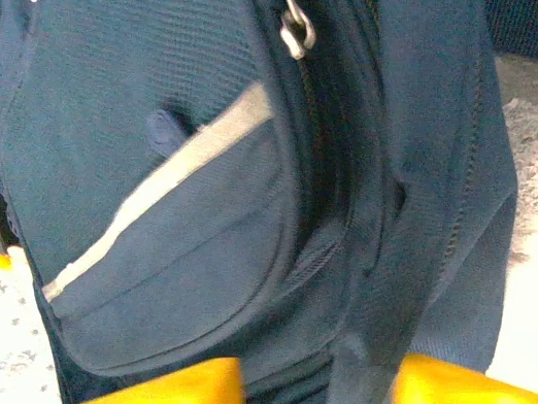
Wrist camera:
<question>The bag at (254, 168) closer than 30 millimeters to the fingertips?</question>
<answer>no</answer>
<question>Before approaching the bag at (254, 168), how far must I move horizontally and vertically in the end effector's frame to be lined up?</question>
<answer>left: 20 millimeters and up: 33 millimeters</answer>
